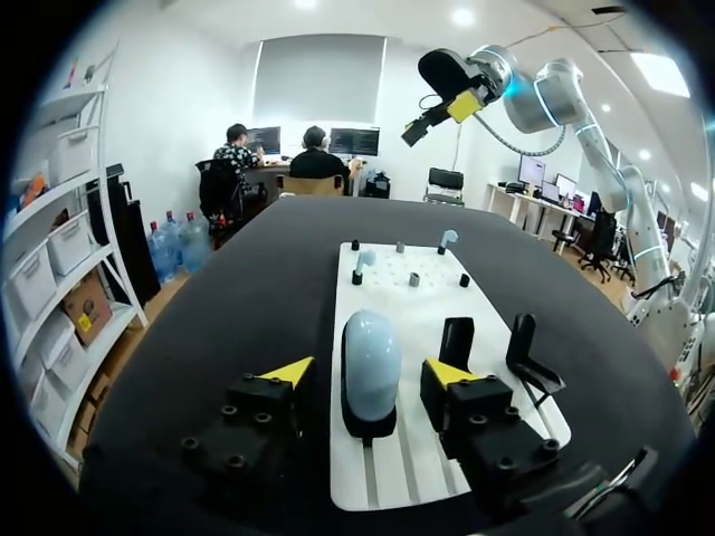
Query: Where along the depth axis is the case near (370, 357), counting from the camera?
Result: 9.0 centimeters.
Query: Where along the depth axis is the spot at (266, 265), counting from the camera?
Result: 27.5 centimeters.
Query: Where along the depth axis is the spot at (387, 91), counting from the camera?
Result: 208.2 centimeters.
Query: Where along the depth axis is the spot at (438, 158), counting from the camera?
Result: 247.3 centimeters.
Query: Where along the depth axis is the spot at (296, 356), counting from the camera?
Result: 16.1 centimeters.
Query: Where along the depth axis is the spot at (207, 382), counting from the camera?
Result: 12.5 centimeters.
